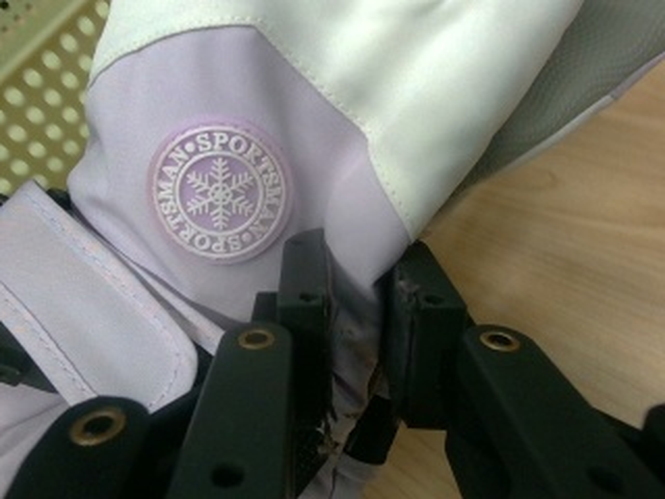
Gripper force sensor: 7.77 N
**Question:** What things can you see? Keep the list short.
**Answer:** Purple and white fabric item, perforated basket, wood-look surface, black gripper

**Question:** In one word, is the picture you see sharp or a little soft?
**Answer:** Soft

**Question:** Would you say the spot at (321, 333) or the spot at (632, 308) is farther from the camera?
**Answer:** the spot at (632, 308)

**Question:** Does the spot at (543, 319) appear deeper in the image than the spot at (213, 254)?
**Answer:** yes

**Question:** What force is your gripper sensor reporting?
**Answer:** My gripper force sensor reads 7.77 N.

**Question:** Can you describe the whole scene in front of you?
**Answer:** My black gripper jaws are closed around a pale purple and white padded fabric item that carries a round badge. A yellow-green plastic basket with round holes is at the upper left, and a light wood-look surface is on the right.

**Question:** For this image, determine the depth of the spot at (192, 383).
**Answer:** about 3.1 inches

**Question:** Please report the distance between the lens and the round snowflake badge at (221, 192).
**Answer:** about 3.2 inches

